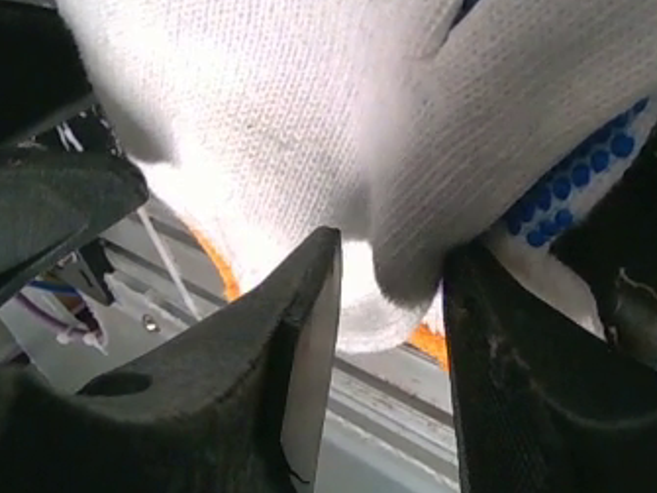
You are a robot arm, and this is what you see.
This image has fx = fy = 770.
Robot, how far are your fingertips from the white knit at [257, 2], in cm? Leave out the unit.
5.4
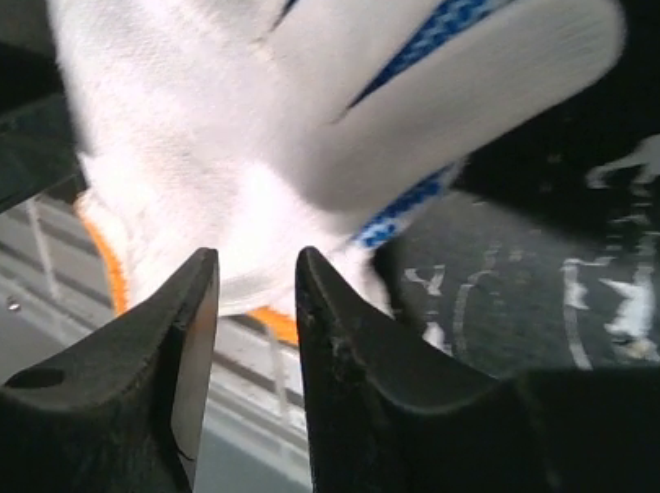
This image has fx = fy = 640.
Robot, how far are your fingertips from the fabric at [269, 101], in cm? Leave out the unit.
4.1
